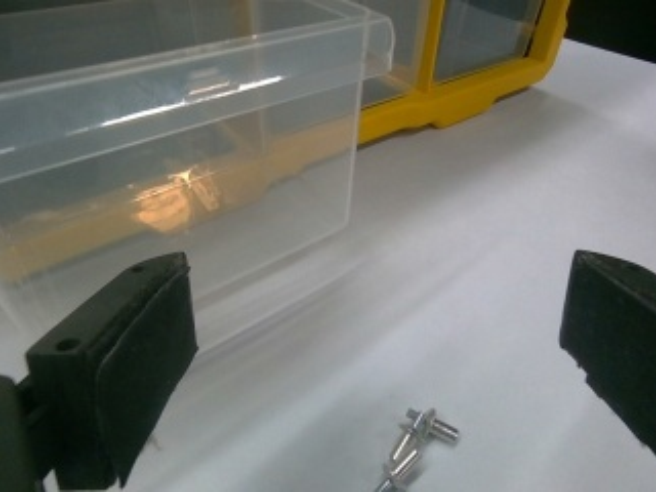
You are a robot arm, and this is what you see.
Tell me by how much pixel (505, 294) is farther from the camera than pixel (486, 415). No need to be exact. Reply in plain English.
Around 41 mm deeper.
From the camera, how far is pixel (335, 339)? No need to be exact. Reply in plain English.
I'd estimate 171 mm.
Estimate, in the real 3D scene, the distance from pixel (374, 439) to pixel (335, 339). No need to be exact. Reply in plain English.
About 41 mm.
Is the distance from the camera to pixel (591, 152) greater than the distance to pixel (374, 439)?
Yes
For pixel (208, 294) and pixel (556, 406), how much farther from the camera is the first? No need to be exact. Reply in plain English.
33 mm.
dist pixel (556, 406) to pixel (591, 152)? No need to be exact. Reply in plain English.
Approximately 195 mm.
I want to know how far pixel (505, 294) is from pixel (486, 415). No need to be exact. Reply in plain English.
The distance is about 59 mm.
